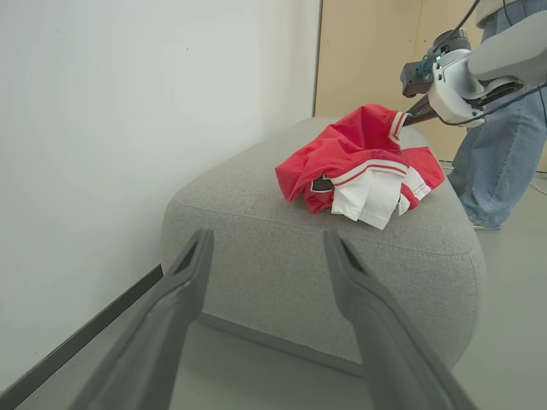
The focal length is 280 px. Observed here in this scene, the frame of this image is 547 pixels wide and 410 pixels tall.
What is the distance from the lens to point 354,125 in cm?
46.2

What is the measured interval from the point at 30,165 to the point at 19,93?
121 millimetres

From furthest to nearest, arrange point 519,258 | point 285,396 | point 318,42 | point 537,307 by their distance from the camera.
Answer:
point 318,42 > point 519,258 > point 537,307 > point 285,396

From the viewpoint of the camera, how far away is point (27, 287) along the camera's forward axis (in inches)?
19.80

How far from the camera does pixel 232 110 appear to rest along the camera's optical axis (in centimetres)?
102.3

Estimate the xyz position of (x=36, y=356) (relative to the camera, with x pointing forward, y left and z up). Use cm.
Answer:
(53.1, 48.8, -31.2)

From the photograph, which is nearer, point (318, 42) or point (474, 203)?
point (474, 203)

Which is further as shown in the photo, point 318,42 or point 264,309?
point 318,42

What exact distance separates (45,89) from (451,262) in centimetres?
72.6

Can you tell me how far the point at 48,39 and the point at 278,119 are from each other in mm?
1031

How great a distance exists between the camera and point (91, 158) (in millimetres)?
583

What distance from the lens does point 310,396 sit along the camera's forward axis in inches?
21.12

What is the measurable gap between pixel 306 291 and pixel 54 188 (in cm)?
51.4

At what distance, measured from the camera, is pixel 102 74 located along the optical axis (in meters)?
0.571

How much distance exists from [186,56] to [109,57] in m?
0.238

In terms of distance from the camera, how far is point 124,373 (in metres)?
0.057

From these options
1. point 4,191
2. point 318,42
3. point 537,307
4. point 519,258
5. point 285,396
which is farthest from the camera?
point 318,42

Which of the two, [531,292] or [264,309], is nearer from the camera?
[264,309]

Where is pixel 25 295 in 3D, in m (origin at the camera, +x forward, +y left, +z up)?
(0.503, 0.474, -0.172)

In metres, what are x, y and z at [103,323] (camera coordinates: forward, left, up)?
(0.669, 0.426, -0.298)

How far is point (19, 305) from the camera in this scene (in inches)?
19.38

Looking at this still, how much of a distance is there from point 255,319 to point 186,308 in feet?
1.546

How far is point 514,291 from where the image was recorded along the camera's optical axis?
0.803m
